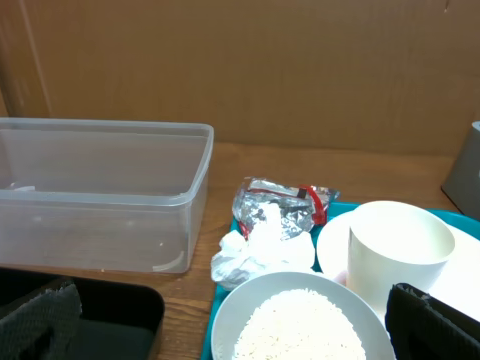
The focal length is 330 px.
In tool terms, how much left/right and up/down until the tool tip points at the bowl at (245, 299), in centimetres?
Answer: 1.0 cm right, 12.7 cm down
Along the approach direction, how far must the gripper still advance to reach the bowl, in centimetres?
Answer: approximately 12.0 cm
